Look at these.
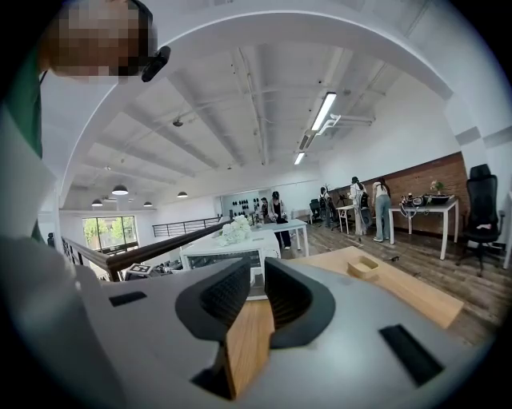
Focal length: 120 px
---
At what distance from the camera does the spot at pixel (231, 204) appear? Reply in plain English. Somewhere near 18.9 feet.
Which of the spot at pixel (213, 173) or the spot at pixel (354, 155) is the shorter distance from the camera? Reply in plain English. The spot at pixel (354, 155) is nearer the lens.
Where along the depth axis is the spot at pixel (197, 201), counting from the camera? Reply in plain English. 18.8 feet or so.
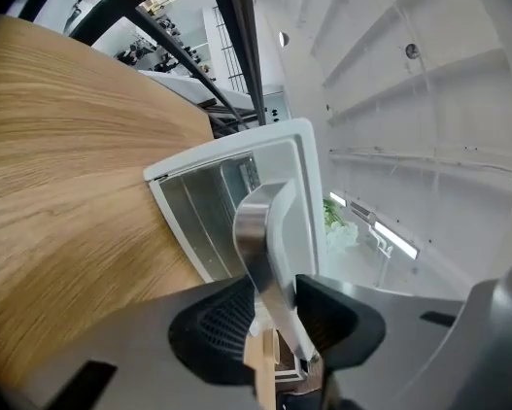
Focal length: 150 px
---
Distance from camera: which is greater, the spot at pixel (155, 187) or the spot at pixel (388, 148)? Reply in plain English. It's the spot at pixel (388, 148).
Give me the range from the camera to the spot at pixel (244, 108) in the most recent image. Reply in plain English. The camera is 15.3 feet from the spot at pixel (244, 108) in the most recent image.
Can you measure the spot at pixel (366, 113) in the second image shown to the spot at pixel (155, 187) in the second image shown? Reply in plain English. Looks like 15.3 feet.
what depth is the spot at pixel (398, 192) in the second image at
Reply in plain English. 7.7 feet or so.
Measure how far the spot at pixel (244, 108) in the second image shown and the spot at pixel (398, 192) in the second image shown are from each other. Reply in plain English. They're about 17.4 feet apart.
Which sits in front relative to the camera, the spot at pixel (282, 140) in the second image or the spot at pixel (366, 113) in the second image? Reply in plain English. It's the spot at pixel (282, 140) in the second image.
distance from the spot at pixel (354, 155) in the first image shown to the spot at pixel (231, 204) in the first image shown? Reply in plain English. They're about 17.9 feet apart.
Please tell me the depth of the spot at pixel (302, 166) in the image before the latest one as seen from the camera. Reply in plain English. I'd estimate 19.0 feet.
